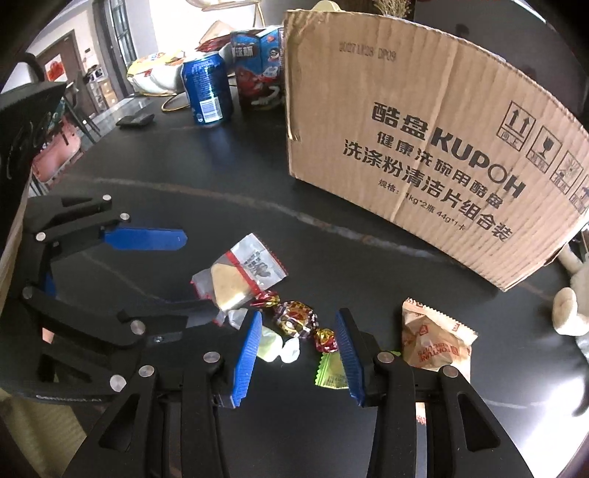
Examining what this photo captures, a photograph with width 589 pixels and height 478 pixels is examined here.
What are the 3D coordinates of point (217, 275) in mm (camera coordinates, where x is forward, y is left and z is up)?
(148, 55, -16)

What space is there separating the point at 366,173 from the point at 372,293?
85 mm

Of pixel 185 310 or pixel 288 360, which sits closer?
pixel 185 310

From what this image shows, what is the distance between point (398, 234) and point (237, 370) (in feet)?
0.507

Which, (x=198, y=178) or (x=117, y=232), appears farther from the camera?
(x=198, y=178)

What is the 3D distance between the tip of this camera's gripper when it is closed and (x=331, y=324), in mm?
24

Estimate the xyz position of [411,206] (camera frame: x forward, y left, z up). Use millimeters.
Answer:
(147, -82, 34)

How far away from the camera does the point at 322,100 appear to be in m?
0.120

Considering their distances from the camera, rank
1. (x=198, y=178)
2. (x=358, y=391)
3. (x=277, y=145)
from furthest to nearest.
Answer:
(x=277, y=145) > (x=198, y=178) > (x=358, y=391)

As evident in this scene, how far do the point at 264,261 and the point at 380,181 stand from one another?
99 millimetres

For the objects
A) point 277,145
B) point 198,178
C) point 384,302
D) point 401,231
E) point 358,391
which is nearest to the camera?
point 358,391

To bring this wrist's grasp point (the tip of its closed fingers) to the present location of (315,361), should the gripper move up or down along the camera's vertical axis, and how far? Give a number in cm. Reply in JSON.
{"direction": "down", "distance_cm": 3.0}

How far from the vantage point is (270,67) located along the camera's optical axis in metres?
0.235

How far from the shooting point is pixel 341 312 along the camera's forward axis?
0.111 m

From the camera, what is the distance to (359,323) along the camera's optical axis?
13.8cm

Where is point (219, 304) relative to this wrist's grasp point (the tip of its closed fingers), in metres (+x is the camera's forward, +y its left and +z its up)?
(0.010, 0.052, 0.003)

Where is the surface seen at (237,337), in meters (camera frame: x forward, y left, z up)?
(0.092, 0.026, -0.037)

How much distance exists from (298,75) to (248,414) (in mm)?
212

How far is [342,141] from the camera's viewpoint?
0.139 m

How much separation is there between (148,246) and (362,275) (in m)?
0.149

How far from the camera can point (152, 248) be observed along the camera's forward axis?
0.130 meters

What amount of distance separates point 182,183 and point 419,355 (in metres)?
0.256

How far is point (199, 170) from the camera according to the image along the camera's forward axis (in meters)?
0.223

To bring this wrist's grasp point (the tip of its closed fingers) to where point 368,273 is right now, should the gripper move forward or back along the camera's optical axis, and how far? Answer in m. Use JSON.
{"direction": "forward", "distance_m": 0.027}

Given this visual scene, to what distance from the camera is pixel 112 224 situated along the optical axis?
0.105 m

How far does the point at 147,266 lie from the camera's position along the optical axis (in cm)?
16.3

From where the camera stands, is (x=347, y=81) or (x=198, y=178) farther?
(x=198, y=178)
